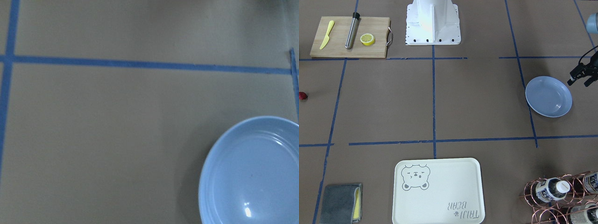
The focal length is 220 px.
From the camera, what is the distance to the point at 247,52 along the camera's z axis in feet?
1.04

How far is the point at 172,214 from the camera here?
0.860ft

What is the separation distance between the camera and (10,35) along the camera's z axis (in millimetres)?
256

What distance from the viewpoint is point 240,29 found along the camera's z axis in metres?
0.32

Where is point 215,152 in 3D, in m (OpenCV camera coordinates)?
(0.081, 0.048, 0.269)

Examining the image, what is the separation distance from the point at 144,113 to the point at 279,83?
21.0 centimetres

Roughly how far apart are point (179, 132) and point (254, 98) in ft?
0.41

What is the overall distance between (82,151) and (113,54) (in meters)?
0.13

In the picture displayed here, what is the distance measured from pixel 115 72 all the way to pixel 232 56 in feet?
0.55

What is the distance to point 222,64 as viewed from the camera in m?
0.30

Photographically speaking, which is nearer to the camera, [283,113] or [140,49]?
[140,49]

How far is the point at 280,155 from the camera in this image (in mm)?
299

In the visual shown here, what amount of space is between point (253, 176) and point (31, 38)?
327 millimetres

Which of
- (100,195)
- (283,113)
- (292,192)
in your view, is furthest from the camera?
(283,113)

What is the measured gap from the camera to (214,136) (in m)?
0.29

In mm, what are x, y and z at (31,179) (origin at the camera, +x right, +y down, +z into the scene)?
(-128, 72, 235)

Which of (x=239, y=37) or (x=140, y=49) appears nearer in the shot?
(x=140, y=49)

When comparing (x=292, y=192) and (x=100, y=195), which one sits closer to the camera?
(x=100, y=195)

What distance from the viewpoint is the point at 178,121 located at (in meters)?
0.28

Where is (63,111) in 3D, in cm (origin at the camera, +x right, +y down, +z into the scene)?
(-9.9, -0.2, 25.1)

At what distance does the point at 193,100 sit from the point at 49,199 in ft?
0.68

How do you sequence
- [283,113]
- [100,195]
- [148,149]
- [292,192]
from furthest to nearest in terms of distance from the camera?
[283,113] > [292,192] > [148,149] > [100,195]

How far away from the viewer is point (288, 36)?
0.34 m
